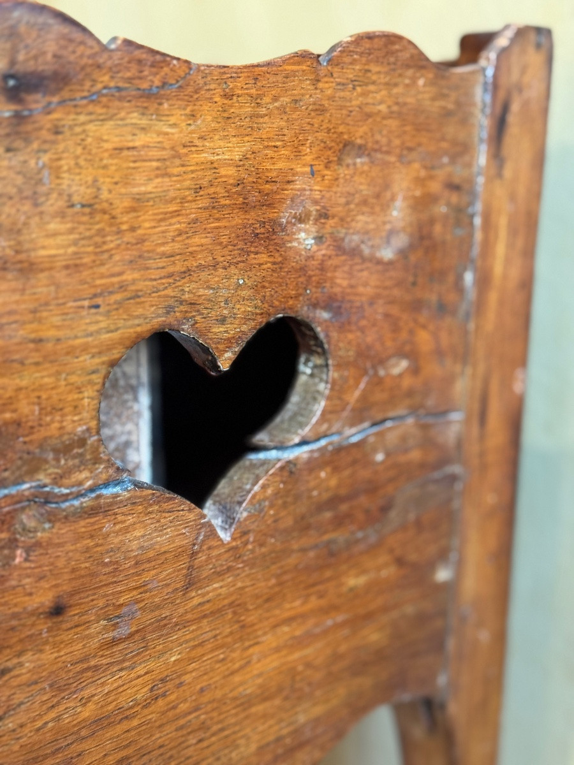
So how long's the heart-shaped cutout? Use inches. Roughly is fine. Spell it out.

three inches

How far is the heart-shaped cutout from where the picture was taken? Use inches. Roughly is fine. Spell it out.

seventeen inches

